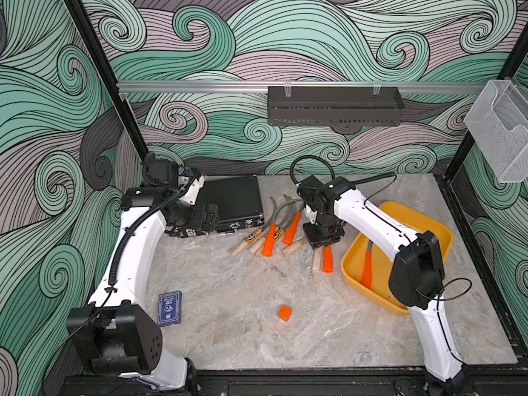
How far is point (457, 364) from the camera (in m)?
0.642
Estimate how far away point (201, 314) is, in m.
0.882
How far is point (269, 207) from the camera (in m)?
1.137
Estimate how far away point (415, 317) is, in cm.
61.6
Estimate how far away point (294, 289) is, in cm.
93.1
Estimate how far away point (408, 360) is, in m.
0.807
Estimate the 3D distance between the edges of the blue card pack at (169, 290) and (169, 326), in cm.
10.0
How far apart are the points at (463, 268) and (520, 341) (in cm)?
23.7
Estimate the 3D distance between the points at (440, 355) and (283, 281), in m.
0.465
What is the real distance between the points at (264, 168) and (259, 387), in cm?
76.6
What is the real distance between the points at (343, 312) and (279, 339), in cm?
19.7
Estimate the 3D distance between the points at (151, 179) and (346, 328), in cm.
63.9
